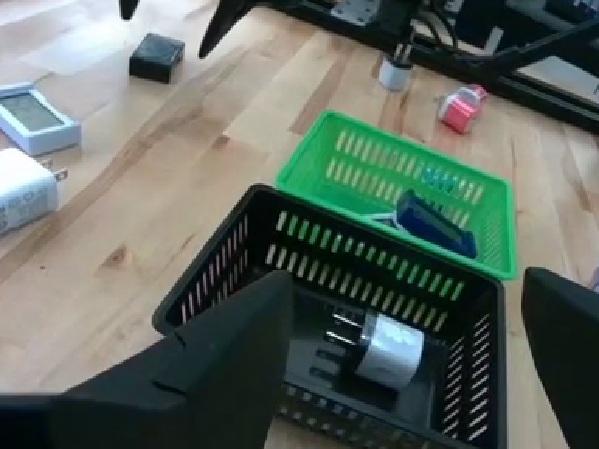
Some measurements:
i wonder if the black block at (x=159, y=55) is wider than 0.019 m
Yes
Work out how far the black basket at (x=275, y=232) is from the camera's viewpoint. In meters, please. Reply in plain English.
In this image, the depth of the black basket at (x=275, y=232) is roughly 0.290 m.
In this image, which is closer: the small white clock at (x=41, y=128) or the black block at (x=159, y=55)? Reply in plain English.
In the depth comparison of the small white clock at (x=41, y=128) and the black block at (x=159, y=55), the closer one is the small white clock.
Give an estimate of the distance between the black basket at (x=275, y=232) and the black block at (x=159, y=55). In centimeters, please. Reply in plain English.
The vector from the black basket at (x=275, y=232) to the black block at (x=159, y=55) has a length of 24.8 cm.
